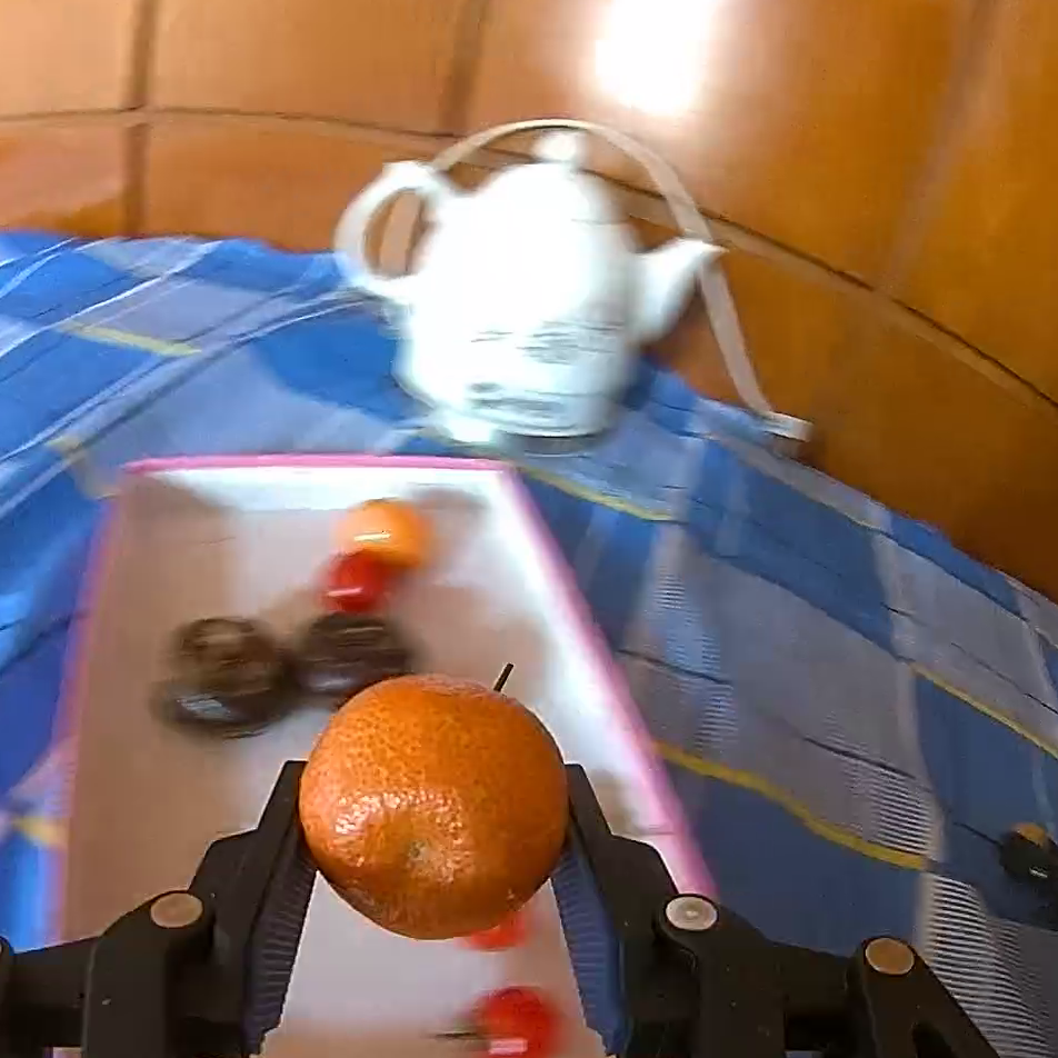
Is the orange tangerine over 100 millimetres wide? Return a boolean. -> False
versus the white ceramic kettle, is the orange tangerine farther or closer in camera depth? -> Closer.
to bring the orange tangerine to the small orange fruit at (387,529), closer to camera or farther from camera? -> Farther.
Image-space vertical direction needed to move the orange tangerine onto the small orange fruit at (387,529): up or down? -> Up.
